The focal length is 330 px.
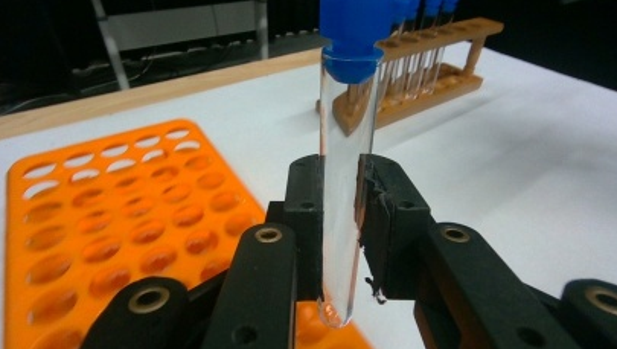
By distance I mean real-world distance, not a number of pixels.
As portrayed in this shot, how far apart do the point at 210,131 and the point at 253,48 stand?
209.1 centimetres

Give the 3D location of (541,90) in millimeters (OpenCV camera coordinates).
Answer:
(332, -120, 465)

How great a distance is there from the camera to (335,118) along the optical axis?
6.9 centimetres

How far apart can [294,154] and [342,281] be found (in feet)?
0.78

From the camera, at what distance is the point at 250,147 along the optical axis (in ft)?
1.08

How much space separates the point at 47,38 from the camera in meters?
1.29

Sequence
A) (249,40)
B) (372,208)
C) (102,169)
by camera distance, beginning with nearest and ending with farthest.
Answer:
(372,208), (102,169), (249,40)

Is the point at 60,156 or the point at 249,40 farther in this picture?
the point at 249,40

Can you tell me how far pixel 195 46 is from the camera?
212.9 centimetres

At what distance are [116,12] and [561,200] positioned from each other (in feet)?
6.47

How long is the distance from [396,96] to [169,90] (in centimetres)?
30.5

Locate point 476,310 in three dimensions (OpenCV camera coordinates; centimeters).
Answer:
(2.7, 2.1, 5.2)

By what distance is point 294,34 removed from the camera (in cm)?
252.7

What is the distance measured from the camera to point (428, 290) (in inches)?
2.96

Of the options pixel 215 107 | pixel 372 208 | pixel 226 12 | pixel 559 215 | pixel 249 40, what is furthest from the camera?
pixel 249 40

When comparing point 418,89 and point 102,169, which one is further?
point 418,89

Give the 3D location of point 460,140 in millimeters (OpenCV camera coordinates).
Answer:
(164, -36, 354)

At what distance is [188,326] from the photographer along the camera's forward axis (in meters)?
0.06

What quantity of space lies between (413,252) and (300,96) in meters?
0.36

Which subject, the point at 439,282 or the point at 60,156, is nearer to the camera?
the point at 439,282

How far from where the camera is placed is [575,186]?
30.4 cm

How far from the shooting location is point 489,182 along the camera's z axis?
0.996ft

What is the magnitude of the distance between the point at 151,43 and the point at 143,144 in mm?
1582
